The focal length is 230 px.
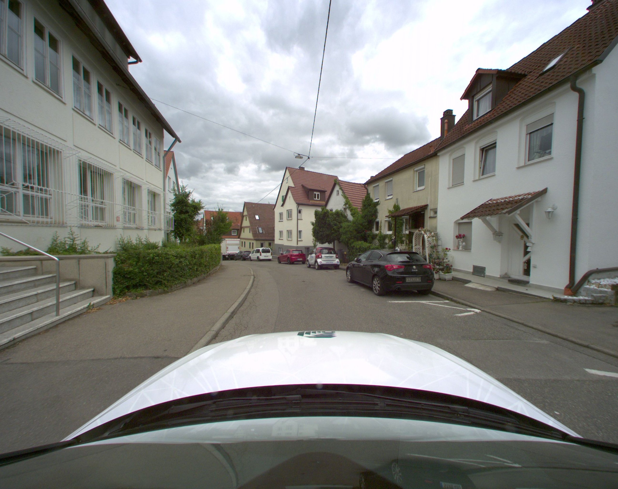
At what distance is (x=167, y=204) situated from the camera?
527 inches

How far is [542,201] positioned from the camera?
700 centimetres

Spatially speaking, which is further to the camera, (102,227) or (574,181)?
(102,227)

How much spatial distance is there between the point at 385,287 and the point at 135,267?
702cm

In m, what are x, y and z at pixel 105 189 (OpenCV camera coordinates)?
(-7.85, -1.98, 8.71)

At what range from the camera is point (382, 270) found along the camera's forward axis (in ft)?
23.1

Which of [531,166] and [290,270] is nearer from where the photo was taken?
[531,166]

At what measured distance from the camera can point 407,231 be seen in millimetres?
14201

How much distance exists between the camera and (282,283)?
946 centimetres

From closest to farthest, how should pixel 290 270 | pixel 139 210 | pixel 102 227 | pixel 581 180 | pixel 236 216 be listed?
pixel 581 180 → pixel 102 227 → pixel 139 210 → pixel 290 270 → pixel 236 216

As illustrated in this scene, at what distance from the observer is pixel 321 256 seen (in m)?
15.7

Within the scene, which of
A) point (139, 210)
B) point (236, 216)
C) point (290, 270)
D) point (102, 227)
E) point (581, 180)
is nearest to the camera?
point (581, 180)

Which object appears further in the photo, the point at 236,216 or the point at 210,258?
the point at 236,216

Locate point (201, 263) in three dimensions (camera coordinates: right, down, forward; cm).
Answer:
(-472, 83, 974)

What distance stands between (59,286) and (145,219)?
19.2 ft

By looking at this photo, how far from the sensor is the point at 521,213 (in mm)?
7628

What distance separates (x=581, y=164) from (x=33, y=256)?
13.3 meters

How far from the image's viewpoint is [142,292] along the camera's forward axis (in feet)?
19.9

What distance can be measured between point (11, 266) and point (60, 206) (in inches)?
101

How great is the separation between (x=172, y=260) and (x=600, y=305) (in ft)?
35.9

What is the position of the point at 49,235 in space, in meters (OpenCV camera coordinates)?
(-6.84, -0.19, 6.00)

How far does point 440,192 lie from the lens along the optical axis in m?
11.6

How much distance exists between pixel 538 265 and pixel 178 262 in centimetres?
1121
